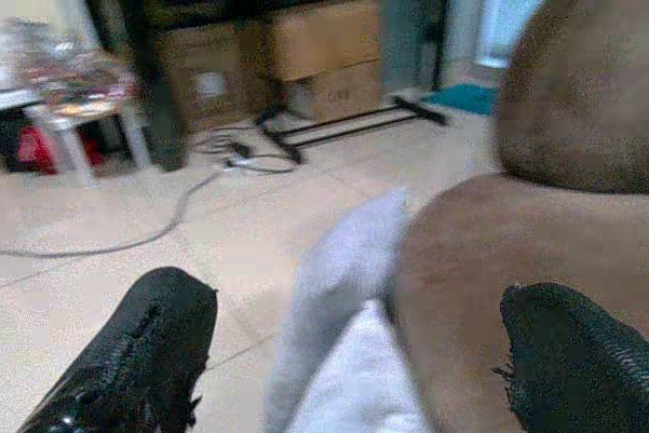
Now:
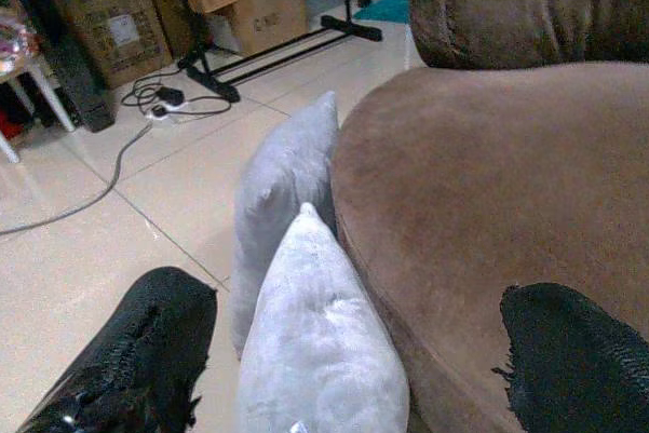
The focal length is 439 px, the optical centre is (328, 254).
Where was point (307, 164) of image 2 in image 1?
[373, 257]
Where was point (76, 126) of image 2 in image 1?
[150, 164]
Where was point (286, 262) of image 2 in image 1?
[344, 364]
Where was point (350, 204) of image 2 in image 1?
[415, 312]
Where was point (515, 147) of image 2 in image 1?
[594, 287]
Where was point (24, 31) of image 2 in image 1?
[123, 79]
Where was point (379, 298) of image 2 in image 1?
[436, 419]
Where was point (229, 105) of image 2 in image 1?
[294, 166]
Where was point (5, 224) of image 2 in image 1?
[69, 246]
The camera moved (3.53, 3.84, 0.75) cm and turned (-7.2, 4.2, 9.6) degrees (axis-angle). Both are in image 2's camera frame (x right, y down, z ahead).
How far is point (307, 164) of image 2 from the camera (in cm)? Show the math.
Match in image 1: (373, 257)
Lens distortion: small
With the camera's turn undone = (373, 257) rotated by (7.2, -4.2, -9.6) degrees = (336, 197)
Parallax in y = 197 − 164 = 33 px
Pixels from centre = 197 − 254 = -57 px
Depth = (focal length × move down − pixels from centre × move ahead) / parallax = (439 × 3.84 − (-57) × 0.75) / 33 = (1685.76 − (-42.75)) / 33 = 1728.51 / 33 = 52.4 cm
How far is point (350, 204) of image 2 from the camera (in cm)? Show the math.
Match in image 1: (415, 312)
Lens distortion: small
With the camera's turn undone = (415, 312) rotated by (7.2, -4.2, -9.6) degrees = (385, 244)
Parallax in y = 244 − 204 = 40 px
Pixels from centre = 244 − 254 = -10 px
Depth = (focal length × move down − pixels from centre × move ahead) / parallax = (439 × 3.84 − (-10) × 0.75) / 40 = (1685.76 − (-7.5)) / 40 = 1693.26 / 40 = 42.3 cm
